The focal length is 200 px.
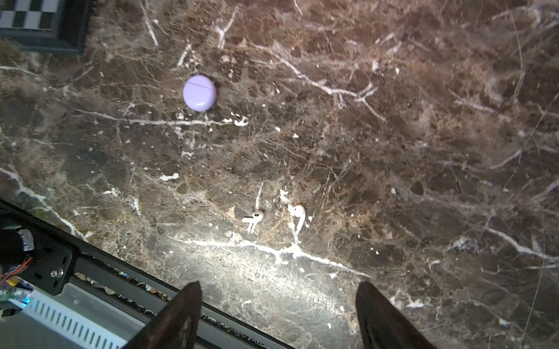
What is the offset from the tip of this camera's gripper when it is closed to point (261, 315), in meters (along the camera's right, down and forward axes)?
(-0.021, 0.124, 0.174)

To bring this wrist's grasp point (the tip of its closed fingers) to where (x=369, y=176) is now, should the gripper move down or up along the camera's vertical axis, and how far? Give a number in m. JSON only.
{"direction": "up", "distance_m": 0.055}

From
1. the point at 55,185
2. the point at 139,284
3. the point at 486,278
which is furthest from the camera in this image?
the point at 55,185

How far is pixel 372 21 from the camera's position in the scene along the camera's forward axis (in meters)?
0.285

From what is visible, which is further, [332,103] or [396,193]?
[332,103]

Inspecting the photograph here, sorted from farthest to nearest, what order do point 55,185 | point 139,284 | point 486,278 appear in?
point 55,185
point 139,284
point 486,278

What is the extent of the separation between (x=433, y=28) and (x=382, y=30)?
0.068 m

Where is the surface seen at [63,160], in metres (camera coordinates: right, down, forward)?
(-0.362, -0.030, 0.331)

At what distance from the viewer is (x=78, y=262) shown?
0.313m

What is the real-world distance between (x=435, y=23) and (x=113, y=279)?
0.588 meters

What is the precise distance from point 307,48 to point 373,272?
0.311m

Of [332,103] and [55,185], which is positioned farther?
[55,185]

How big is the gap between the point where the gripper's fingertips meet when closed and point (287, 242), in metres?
0.181

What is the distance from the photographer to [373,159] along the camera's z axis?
0.268m

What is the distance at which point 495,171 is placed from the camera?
0.249m

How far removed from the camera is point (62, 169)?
0.329 m

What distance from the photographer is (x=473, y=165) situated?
0.828ft

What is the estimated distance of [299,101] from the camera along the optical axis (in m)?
0.288

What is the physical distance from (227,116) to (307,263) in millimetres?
232

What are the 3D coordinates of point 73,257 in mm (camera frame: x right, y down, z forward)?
(-320, 115, 307)

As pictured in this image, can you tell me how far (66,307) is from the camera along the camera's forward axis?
0.304m

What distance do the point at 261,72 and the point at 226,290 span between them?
0.305 meters

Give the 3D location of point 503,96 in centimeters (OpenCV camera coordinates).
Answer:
(29.6, -10.2, 25.5)

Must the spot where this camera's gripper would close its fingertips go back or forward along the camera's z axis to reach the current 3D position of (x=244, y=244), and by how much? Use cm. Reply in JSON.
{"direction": "forward", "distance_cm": 18.5}

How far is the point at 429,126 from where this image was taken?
0.863ft

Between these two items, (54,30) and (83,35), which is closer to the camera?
(54,30)

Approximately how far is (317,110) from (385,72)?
0.106m
